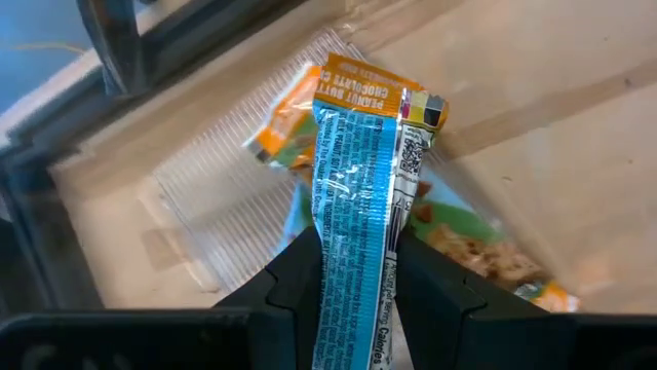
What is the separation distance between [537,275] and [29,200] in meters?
0.278

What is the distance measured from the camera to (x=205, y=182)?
0.178 meters

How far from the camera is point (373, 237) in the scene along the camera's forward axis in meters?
0.088

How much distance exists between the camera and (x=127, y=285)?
0.658ft

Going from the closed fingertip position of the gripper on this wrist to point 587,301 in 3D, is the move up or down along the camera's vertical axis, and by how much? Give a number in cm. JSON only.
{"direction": "down", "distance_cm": 2.7}

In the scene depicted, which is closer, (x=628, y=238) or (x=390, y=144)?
(x=390, y=144)

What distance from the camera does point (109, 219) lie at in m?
0.200

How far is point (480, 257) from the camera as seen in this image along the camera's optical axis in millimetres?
131

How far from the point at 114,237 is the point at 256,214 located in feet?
0.324

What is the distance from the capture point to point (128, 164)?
191mm

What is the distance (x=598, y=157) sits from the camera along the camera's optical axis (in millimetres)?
129

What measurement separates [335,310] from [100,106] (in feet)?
0.590

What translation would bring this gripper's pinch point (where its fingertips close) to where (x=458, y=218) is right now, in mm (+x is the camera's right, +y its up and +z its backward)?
(41, 7, -24)

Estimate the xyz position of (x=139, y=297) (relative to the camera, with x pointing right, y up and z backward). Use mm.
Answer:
(-116, -66, -199)

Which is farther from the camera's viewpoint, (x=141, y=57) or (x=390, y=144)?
(x=141, y=57)

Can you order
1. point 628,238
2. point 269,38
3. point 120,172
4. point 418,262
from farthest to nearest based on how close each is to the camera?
point 120,172, point 269,38, point 628,238, point 418,262

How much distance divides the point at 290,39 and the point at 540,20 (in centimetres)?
10.6

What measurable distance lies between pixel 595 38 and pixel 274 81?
0.134 meters

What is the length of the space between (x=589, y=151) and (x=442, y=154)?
5.6 cm

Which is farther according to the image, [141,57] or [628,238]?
[141,57]

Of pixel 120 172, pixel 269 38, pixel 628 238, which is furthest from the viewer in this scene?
pixel 120 172

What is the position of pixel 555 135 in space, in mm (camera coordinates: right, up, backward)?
(91, 21, -133)

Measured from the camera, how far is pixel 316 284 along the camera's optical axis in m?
0.083

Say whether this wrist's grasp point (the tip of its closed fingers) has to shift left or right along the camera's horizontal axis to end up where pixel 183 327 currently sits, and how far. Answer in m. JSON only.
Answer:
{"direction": "left", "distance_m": 0.025}

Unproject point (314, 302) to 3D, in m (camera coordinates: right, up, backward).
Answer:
(-0.004, -0.028, -0.081)

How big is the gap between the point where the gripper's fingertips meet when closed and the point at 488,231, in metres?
0.059

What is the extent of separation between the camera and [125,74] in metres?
0.159
